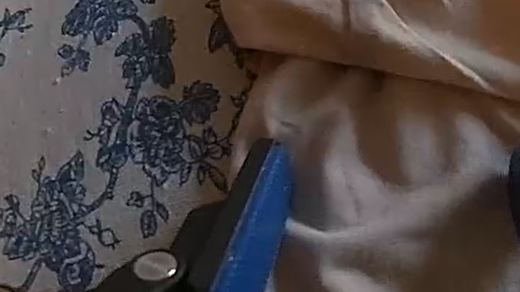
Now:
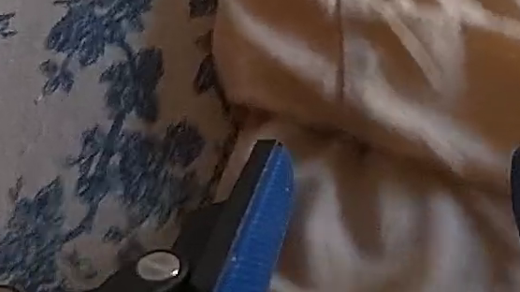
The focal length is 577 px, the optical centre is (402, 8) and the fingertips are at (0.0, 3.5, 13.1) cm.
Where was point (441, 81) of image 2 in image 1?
out of view
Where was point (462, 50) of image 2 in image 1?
out of view
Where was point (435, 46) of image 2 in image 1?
out of view
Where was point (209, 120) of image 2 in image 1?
[223, 75]
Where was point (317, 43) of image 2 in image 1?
out of view
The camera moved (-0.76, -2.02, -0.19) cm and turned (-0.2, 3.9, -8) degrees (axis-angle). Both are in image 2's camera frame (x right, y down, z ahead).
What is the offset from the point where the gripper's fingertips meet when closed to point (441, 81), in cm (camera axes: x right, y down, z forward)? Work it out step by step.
Match in image 1: out of view, so can't triangulate
Estimated depth ≈ 14.9 cm
Right of the camera = (x − centre x) × depth ÷ focal length = (441 − 402) × 14.9 ÷ 577 = 1.0 cm
Down from the camera = (y − centre y) × depth ÷ focal length = (81 − 8) × 14.9 ÷ 577 = 1.9 cm
From the fingertips = (right, down, depth) − fingertips = (1.0, 1.9, 14.9) − (0.0, 3.5, 13.1) = (1.0, -1.6, 1.8) cm
Between the fingers? no
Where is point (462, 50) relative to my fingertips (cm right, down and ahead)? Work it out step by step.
Match in image 1: out of view, so can't triangulate
Estimated depth ≈ 15.5 cm
Right of the camera = (x − centre x) × depth ÷ focal length = (462 − 402) × 15.5 ÷ 577 = 1.6 cm
Down from the camera = (y − centre y) × depth ÷ focal length = (50 − 8) × 15.5 ÷ 577 = 1.1 cm
From the fingertips = (right, down, depth) − fingertips = (1.6, 1.1, 15.5) − (0.0, 3.5, 13.1) = (1.6, -2.4, 2.4) cm
Between the fingers? no
